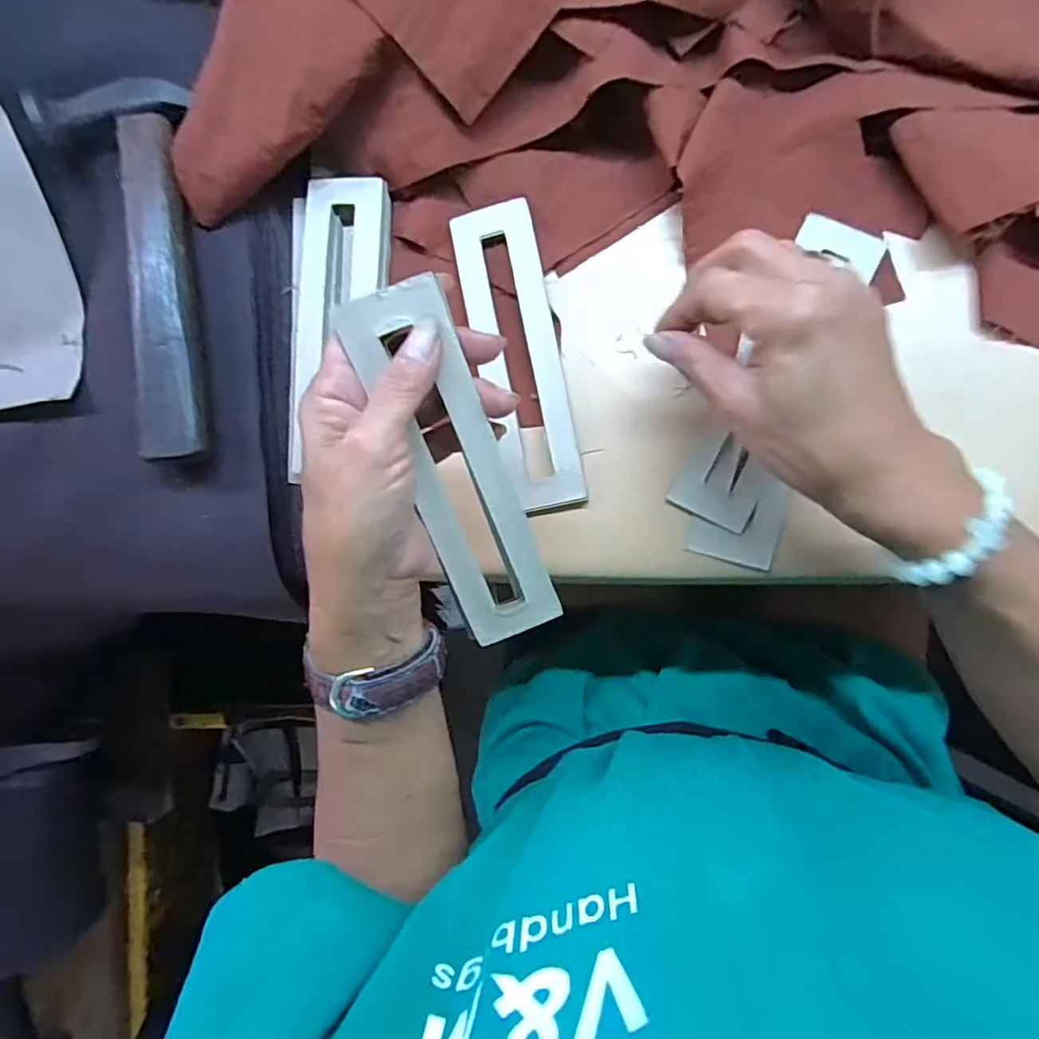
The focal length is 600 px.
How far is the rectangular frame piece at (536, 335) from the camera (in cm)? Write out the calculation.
Edge pixels: (488, 205), (553, 510)
Physical size: about 16.1 cm
Apparent size = sqrt((553 - 488)^2 + (510 - 205)^2) = 312 px
Depth = focal length * physical size / apparent size = 600 * 16.1 / 312 = 31.0 cm
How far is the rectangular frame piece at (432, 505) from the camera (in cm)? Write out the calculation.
Edge pixels: (380, 288), (512, 637)
Physical size: about 15.6 cm
Apparent size = sqrt((512 - 380)^2 + (637 - 288)^2) = 373 px
Depth = focal length * physical size / apparent size = 600 * 15.6 / 373 = 25.1 cm
